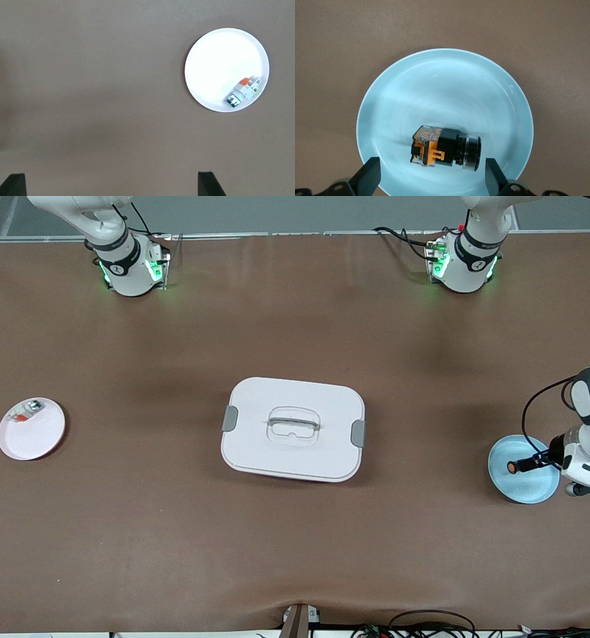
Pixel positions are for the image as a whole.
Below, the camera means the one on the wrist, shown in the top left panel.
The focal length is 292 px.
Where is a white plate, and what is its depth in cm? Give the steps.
Position in the image: (213, 68)
Edge pixels: (183, 70), (269, 70)
Span in the image = 269 - 183 = 86 px
True span ≈ 18.6 cm
Distance from the camera = focal length × true span / span in the image = 292 × 18.6 / 86 = 63.2 cm
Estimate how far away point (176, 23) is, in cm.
64.1
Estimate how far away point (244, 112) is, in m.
0.659
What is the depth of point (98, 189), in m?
0.680
